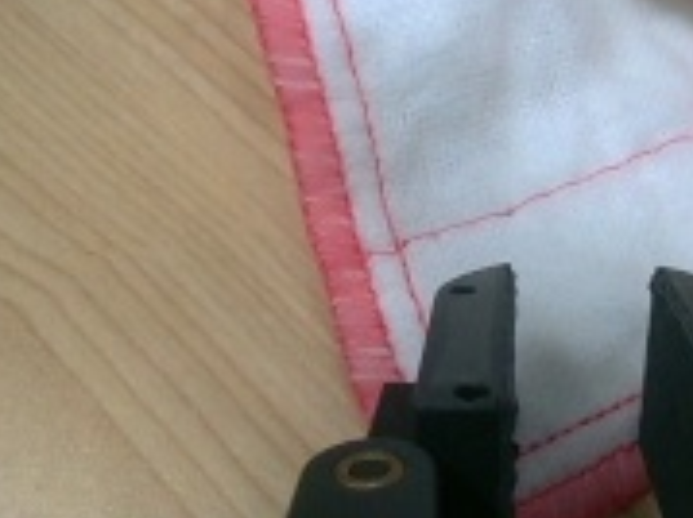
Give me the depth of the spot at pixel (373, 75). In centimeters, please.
From the lens, the spot at pixel (373, 75) is about 11.1 cm away.
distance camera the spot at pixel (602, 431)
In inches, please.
The spot at pixel (602, 431) is at a depth of 3.6 in.
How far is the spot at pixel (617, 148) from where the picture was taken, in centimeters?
Measured from the camera, the spot at pixel (617, 148) is 12.7 cm away.
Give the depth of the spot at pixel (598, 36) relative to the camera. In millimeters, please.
The range from the camera to the spot at pixel (598, 36) is 133 mm.
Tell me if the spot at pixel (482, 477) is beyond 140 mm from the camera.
No
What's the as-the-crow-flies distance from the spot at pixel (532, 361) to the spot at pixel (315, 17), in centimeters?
The direct distance between the spot at pixel (532, 361) and the spot at pixel (315, 17) works out to 5.7 cm.
